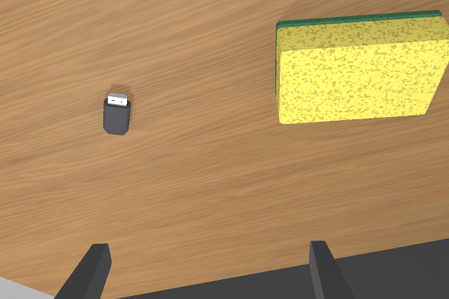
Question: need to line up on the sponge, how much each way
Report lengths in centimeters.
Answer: The move is 9 centimeters right and 0 centimeters up.

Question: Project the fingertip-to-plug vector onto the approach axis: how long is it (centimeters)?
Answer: Around 19 centimeters to go.

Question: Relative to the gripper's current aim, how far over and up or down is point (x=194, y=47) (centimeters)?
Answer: The offset is 2 centimeters left and 1 centimeter up.

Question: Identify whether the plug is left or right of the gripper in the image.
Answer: Left, I think.

